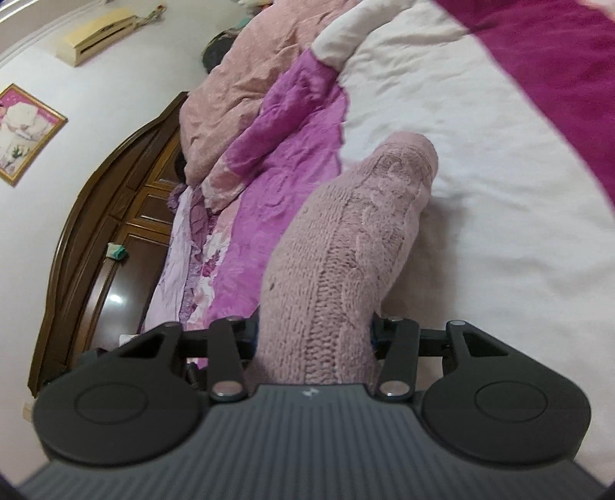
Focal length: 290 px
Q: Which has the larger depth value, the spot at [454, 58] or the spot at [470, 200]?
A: the spot at [454, 58]
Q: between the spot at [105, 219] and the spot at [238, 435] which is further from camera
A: the spot at [105, 219]
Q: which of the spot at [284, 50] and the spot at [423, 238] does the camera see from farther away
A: the spot at [284, 50]
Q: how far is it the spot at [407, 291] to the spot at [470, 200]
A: ~10 cm
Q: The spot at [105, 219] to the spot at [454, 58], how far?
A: ~154 cm
